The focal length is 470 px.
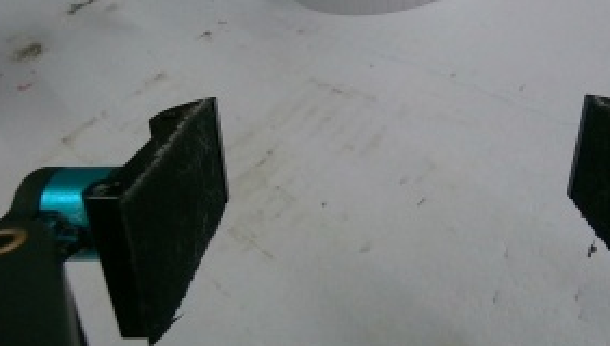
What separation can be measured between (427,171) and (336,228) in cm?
4.9

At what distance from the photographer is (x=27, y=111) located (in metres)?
0.340

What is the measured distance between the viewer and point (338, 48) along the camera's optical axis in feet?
0.969

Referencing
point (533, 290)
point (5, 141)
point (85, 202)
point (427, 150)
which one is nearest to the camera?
point (85, 202)

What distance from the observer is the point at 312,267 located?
0.645 ft

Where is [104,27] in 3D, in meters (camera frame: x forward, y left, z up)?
(0.401, 0.162, 0.120)

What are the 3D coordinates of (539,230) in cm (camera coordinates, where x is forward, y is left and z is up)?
(17.8, -9.3, -2.3)

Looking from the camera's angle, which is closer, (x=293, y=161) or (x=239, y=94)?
(x=293, y=161)

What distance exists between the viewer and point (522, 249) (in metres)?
0.175

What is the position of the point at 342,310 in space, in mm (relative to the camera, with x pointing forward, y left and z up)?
(180, -15, -52)

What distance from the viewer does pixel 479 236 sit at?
183 millimetres

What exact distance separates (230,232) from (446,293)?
100 mm

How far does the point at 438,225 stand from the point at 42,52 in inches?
13.88

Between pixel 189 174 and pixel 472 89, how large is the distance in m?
0.190

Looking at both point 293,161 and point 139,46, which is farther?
point 139,46

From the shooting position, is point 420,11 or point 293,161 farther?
point 420,11

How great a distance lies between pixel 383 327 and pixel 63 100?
0.898ft

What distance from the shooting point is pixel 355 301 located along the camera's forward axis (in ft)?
0.594

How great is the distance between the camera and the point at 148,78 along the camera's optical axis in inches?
12.91

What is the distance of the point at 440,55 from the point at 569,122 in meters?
0.087

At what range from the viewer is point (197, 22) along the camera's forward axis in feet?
1.205

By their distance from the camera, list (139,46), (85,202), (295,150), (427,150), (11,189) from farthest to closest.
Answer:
(139,46) → (11,189) → (295,150) → (427,150) → (85,202)

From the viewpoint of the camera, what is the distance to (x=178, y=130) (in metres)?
0.092
